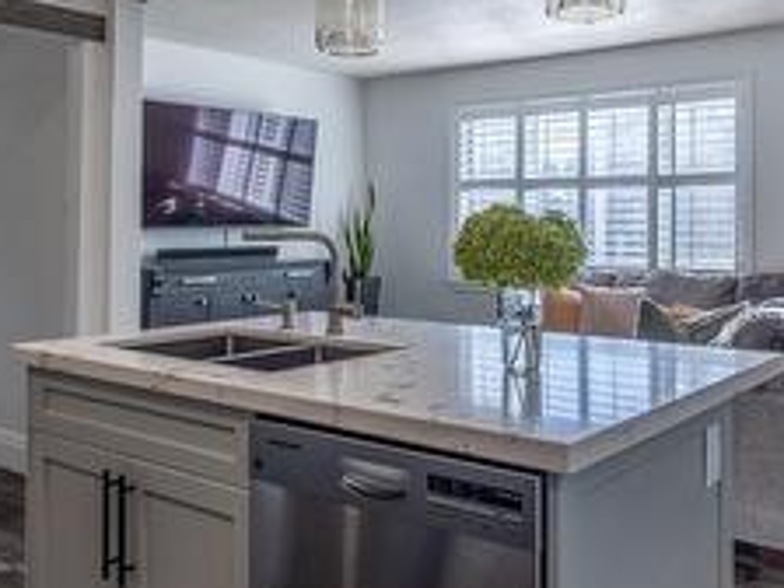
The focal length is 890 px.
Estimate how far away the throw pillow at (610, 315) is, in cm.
459.8
